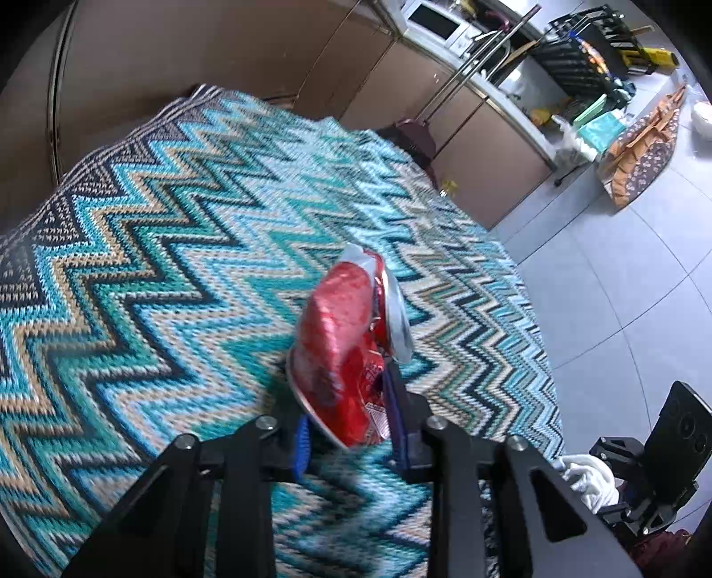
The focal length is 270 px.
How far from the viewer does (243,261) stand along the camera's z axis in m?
0.15

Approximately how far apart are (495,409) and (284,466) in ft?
0.66

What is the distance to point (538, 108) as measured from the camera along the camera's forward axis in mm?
1038

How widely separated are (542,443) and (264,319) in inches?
11.97

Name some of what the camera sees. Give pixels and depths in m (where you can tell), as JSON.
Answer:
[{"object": "crushed red can", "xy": [342, 351], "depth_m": 0.095}, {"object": "microwave", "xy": [438, 22]}]

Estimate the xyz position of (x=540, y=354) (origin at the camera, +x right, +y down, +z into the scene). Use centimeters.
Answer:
(26.3, 7.7, 31.3)

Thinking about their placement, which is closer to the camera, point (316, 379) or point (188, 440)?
point (188, 440)

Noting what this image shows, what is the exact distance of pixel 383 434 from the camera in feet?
0.37

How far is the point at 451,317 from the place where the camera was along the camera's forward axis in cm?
23.1

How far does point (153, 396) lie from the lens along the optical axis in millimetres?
90

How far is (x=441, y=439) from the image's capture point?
0.07m

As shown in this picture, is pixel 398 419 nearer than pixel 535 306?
Yes

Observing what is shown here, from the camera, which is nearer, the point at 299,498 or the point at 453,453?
the point at 453,453

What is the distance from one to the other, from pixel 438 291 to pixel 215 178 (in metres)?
0.21

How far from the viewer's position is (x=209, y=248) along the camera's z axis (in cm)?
14.5

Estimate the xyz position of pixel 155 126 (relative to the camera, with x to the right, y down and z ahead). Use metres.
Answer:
(-0.187, -0.165, 0.168)

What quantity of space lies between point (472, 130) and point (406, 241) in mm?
1054

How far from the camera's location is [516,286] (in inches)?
15.09
